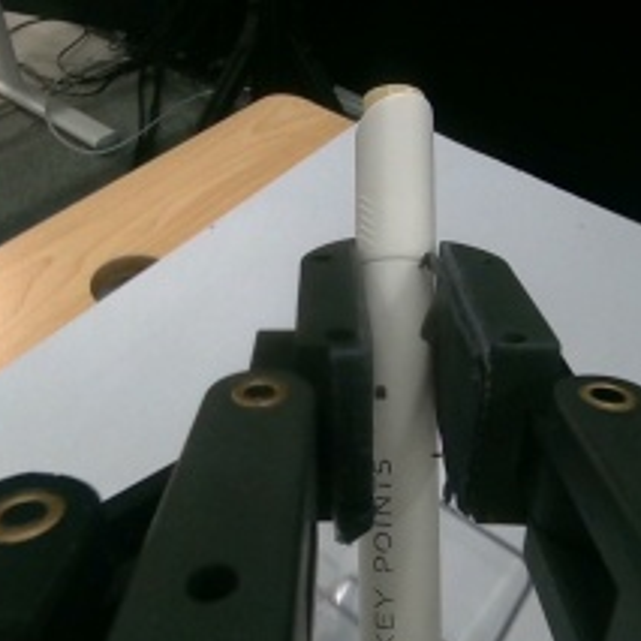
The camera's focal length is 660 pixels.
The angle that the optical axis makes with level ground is 46 degrees.
